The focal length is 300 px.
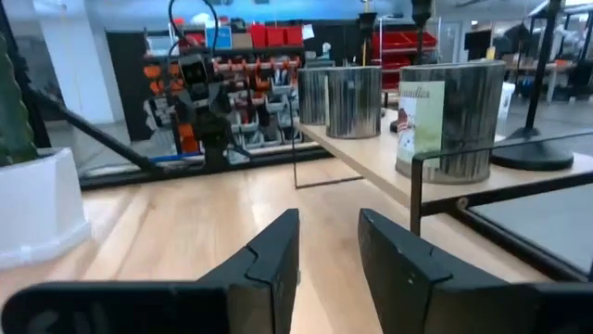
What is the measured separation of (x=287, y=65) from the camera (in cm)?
233.8

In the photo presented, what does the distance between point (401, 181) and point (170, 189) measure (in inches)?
21.92

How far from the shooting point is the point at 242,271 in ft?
0.207

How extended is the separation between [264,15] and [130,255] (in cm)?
398.9

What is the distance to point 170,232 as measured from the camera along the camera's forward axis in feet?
1.593

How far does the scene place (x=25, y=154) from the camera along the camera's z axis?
431 mm

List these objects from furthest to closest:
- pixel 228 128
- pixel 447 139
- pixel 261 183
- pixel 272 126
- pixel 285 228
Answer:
pixel 272 126 > pixel 228 128 > pixel 261 183 > pixel 447 139 > pixel 285 228

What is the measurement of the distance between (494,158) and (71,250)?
56.4 cm

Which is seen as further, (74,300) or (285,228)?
(285,228)

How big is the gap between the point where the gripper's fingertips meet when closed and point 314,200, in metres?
0.456

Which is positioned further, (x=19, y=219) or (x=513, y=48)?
(x=513, y=48)

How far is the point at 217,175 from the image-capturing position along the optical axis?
731 mm

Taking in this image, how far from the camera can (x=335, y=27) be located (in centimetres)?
372.6

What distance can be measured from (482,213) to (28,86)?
83.8 cm

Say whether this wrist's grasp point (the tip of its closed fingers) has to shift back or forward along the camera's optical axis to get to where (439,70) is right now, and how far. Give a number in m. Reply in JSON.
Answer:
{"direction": "forward", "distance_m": 0.104}

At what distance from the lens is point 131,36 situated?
11.064ft

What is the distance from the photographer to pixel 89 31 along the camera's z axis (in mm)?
3987

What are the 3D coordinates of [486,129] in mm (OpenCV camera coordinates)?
(141, -30, 225)

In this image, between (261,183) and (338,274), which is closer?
(338,274)

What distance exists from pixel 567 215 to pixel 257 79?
2.165 metres

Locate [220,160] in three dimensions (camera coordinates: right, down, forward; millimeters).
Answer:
(-193, -21, 742)

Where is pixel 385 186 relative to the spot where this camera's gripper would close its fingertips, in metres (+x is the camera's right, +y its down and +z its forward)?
(0.062, -0.005, 0.142)

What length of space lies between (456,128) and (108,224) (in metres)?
0.551

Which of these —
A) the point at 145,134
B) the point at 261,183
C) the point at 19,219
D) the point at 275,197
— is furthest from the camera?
the point at 145,134

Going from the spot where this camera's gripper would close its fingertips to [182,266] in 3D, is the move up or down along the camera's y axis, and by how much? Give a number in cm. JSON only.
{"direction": "down", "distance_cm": 11.0}

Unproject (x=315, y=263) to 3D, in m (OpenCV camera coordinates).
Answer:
(0.021, 0.121, 0.388)

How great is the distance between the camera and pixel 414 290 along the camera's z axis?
0.065 meters
